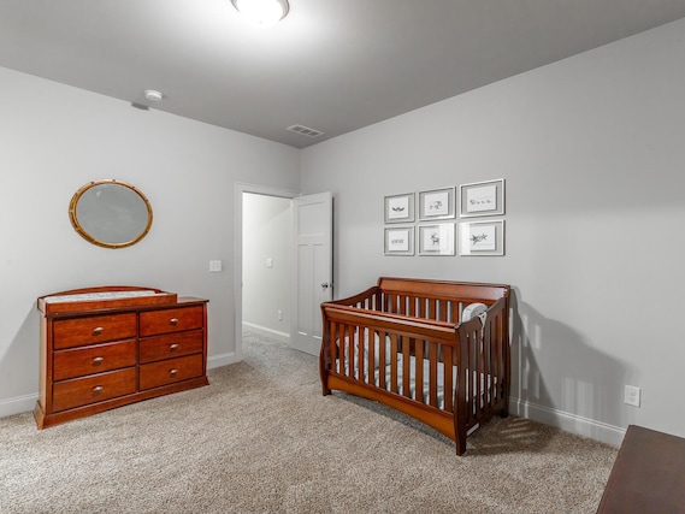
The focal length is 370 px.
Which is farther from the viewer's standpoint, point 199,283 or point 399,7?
point 199,283

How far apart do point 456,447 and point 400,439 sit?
361 millimetres

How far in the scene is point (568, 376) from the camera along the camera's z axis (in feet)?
7.86

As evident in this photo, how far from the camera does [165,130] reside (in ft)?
11.5

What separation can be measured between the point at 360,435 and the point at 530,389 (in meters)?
1.27

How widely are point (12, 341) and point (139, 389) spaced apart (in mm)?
949

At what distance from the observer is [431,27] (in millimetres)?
2085

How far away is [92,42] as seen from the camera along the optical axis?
2339 mm

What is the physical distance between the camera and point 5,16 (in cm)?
211

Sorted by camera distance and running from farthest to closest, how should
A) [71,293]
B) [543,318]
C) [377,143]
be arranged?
[377,143] > [71,293] > [543,318]

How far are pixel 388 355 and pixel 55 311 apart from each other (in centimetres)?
235

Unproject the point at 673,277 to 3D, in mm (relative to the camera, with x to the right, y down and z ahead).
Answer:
(1894, 118, 2013)

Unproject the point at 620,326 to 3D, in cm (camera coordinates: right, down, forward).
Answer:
(173, 43, 220)

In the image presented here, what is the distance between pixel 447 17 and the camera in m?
2.00

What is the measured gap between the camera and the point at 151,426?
2507 mm

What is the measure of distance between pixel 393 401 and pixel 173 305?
75.4 inches

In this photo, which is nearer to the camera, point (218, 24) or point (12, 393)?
point (218, 24)

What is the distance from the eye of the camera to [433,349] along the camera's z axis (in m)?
2.15

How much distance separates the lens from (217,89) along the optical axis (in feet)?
9.70

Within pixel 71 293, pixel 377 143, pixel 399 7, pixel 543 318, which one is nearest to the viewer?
pixel 399 7

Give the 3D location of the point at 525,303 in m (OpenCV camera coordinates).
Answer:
(1.32, 0.34, 2.59)

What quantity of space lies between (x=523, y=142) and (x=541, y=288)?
1060mm
